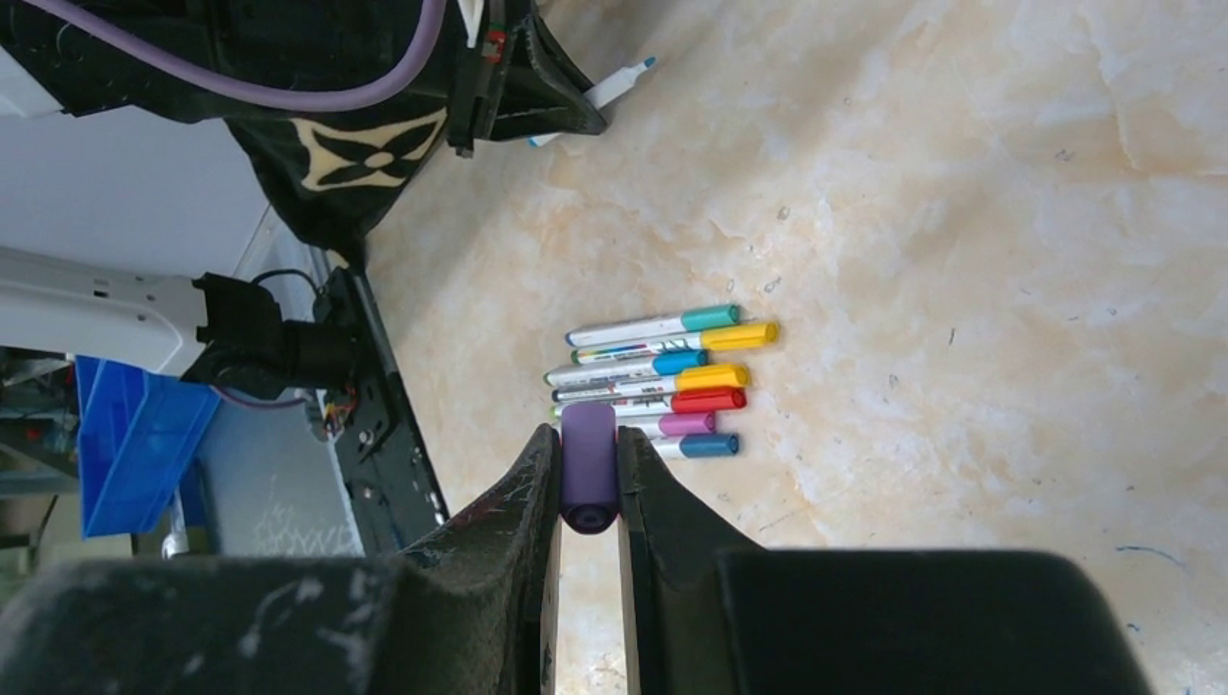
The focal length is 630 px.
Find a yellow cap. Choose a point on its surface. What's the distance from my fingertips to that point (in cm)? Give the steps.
Where the fingertips would meet: at (597, 438), depth ≈ 14.9 cm
Yellow cap: at (747, 336), depth ≈ 32.4 cm
Forward = object depth − fingertip depth = 32.4 − 14.9 = 17.5 cm
Right of the fingertips ≈ 7.3 cm
Down from the fingertips ≈ -2.8 cm
Distance = √(forward² + right² + down²) = √(17.5² + 7.3² + (-2.8)²) = 19.2 cm
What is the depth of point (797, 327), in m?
0.318
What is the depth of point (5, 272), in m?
0.386
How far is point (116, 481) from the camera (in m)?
0.837
